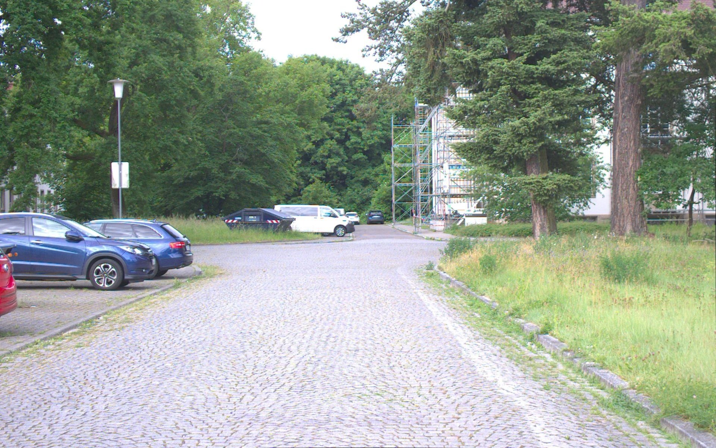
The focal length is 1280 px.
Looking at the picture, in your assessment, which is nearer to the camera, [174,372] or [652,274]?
[174,372]

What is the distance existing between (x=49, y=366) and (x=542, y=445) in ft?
22.2

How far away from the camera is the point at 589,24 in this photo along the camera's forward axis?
38015mm

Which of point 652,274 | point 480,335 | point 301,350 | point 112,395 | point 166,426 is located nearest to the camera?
point 166,426

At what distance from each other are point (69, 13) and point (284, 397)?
36.7 meters

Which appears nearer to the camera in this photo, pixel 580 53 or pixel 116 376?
pixel 116 376

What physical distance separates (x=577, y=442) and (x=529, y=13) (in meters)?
29.3

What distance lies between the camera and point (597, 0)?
41.5 meters

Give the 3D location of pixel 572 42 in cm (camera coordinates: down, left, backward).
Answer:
(-522, -644, -3785)

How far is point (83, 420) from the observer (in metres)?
9.51

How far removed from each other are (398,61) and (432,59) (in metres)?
6.12

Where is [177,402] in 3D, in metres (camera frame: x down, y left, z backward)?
(1.50, 1.47, -10.58)

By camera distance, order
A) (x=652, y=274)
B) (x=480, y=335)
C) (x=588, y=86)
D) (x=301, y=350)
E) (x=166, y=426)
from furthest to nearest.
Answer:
(x=588, y=86)
(x=652, y=274)
(x=480, y=335)
(x=301, y=350)
(x=166, y=426)

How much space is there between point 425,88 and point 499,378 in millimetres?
31399

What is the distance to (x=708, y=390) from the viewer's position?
9979mm

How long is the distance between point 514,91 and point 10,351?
2377 centimetres

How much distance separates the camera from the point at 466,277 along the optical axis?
28193mm

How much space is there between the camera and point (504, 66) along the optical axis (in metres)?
37.0

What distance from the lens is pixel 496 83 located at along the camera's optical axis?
37853 millimetres

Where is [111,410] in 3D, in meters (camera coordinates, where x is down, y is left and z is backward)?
(1.50, 1.94, -10.14)

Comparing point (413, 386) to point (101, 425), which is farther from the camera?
point (413, 386)

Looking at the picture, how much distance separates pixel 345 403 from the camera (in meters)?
10.4

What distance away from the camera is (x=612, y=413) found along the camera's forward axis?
10.00 m
